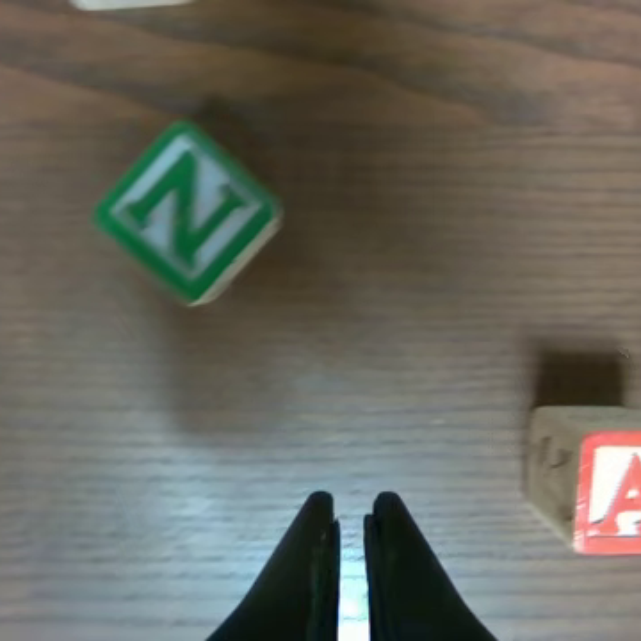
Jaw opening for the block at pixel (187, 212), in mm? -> 30
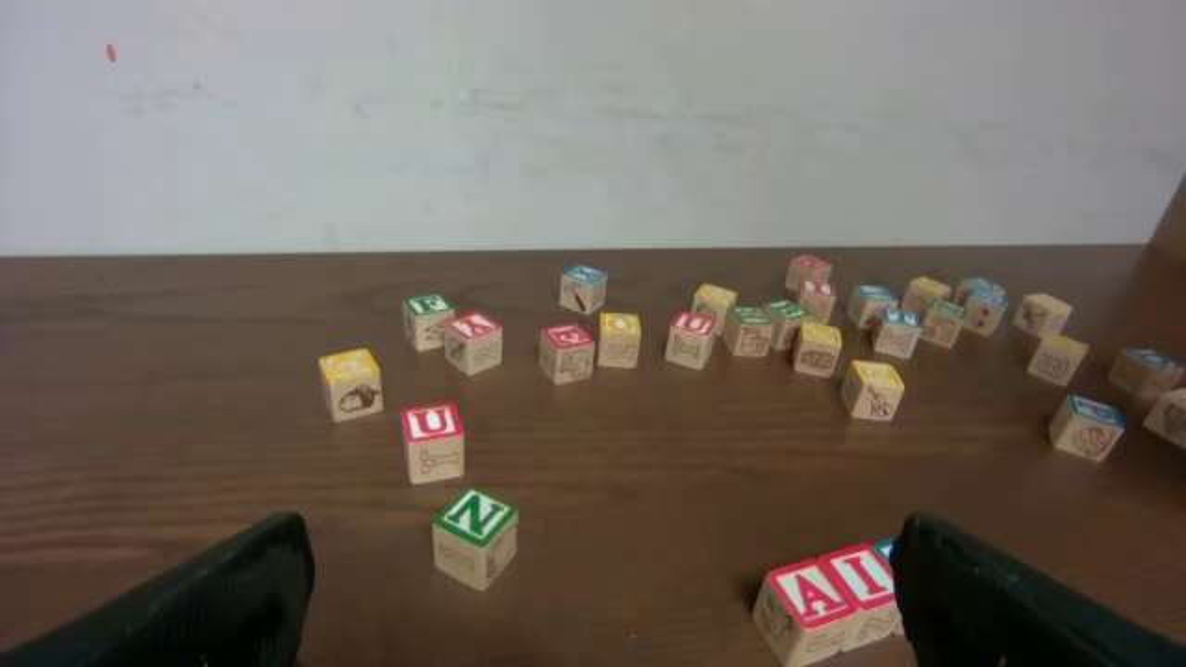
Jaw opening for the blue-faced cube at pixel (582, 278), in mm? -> 40
